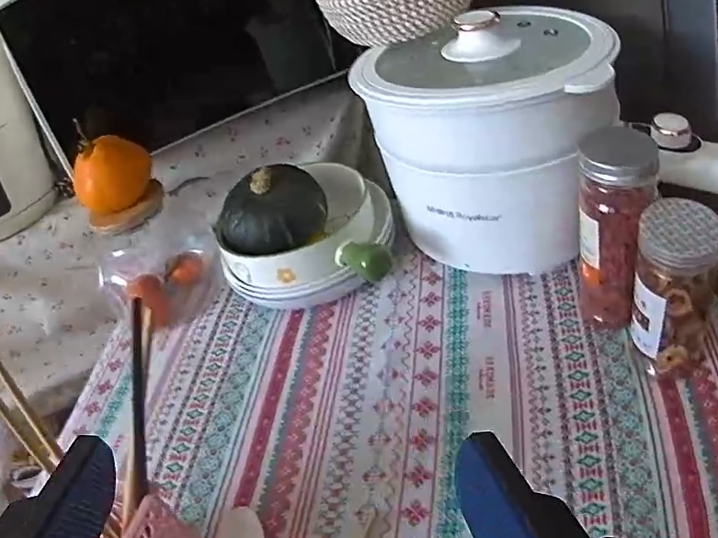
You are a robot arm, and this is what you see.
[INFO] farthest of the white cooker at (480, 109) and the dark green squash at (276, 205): The dark green squash
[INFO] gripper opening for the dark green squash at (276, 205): 10 centimetres
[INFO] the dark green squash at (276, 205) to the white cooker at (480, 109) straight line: 20 centimetres
